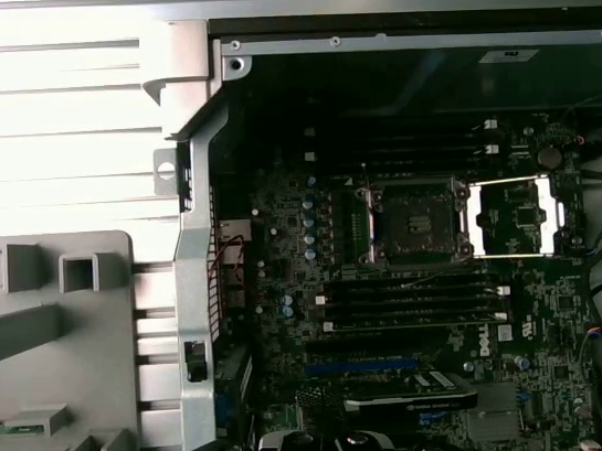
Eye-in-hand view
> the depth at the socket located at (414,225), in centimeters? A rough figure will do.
36cm.
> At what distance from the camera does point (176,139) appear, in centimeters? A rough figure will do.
23cm.
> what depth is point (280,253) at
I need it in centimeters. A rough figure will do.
36cm.
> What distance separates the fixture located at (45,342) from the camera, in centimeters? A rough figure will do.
35cm.
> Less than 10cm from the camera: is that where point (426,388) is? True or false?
False.
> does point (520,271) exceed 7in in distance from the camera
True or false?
True.
